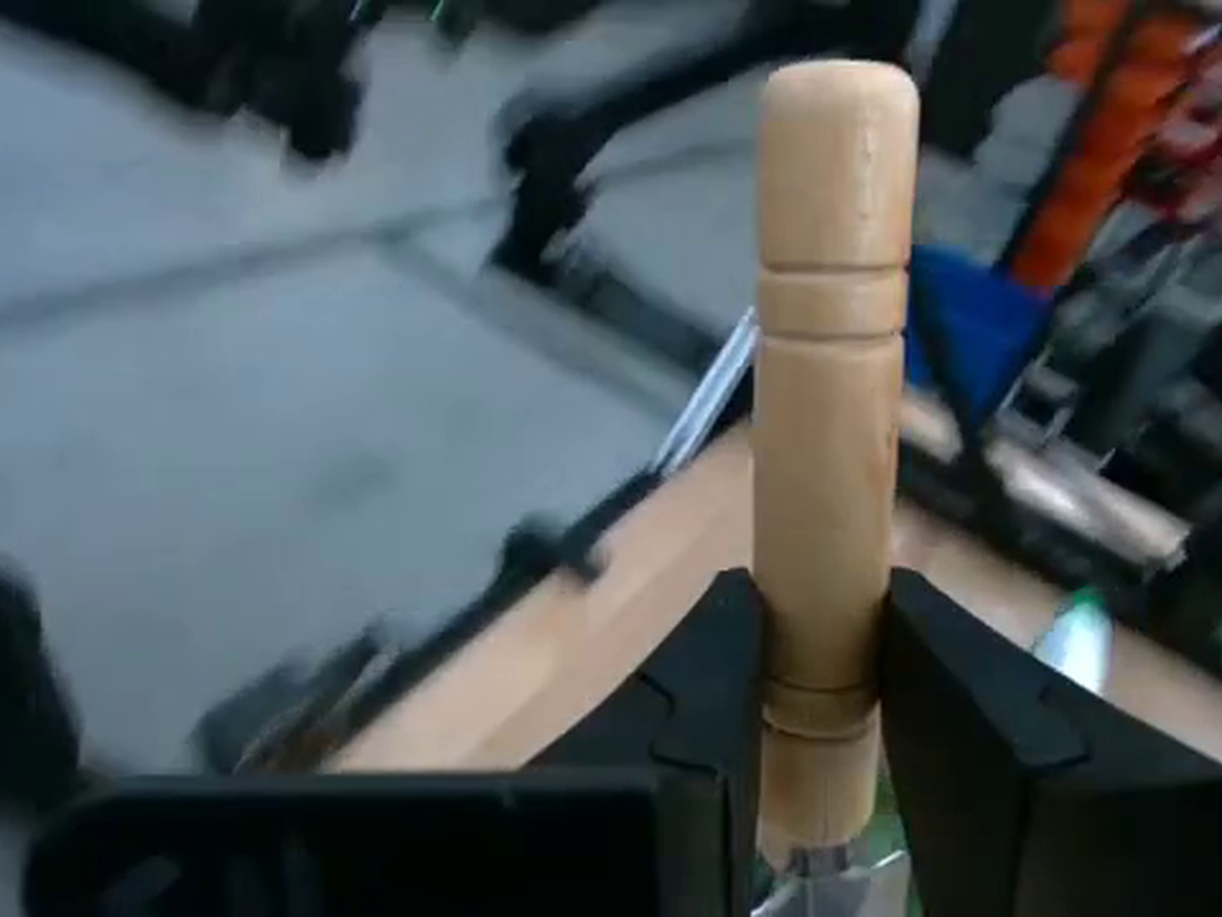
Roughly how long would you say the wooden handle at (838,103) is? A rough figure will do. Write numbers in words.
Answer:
Nine centimetres.
